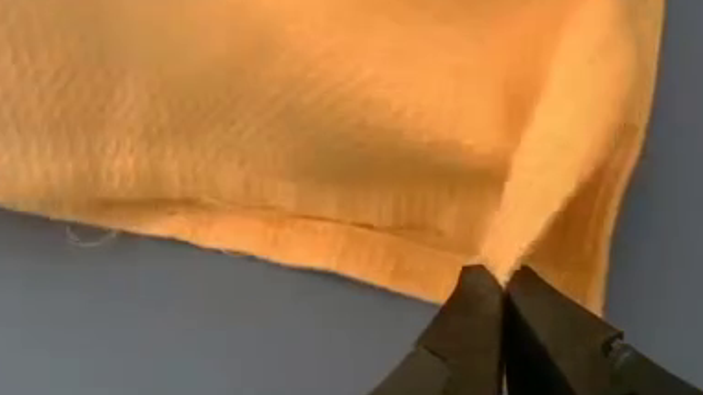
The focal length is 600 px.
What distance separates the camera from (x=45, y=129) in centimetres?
14.4

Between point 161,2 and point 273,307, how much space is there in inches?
2.86

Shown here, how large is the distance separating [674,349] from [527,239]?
0.142 feet

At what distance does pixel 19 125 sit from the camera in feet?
0.472

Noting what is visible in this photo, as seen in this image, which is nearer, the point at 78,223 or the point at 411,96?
the point at 411,96

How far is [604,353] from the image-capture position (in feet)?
0.218

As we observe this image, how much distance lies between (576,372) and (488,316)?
0.018m

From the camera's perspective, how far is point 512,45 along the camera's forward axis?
13.2cm

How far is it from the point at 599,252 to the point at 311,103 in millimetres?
70

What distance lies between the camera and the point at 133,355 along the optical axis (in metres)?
0.150

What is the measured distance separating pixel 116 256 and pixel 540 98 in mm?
114

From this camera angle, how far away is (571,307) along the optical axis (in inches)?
3.18

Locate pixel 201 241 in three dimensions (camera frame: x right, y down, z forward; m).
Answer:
(-0.035, 0.011, 0.149)

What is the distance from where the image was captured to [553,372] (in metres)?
0.066

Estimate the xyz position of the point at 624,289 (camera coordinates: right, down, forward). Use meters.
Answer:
(0.061, 0.021, 0.126)

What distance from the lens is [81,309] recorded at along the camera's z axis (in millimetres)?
161

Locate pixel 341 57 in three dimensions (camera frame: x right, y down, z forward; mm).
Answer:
(-2, -31, 132)

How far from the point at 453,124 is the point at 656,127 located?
5.7cm

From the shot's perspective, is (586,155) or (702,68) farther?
(702,68)

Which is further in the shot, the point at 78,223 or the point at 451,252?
the point at 78,223

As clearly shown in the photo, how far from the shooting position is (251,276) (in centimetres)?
14.8
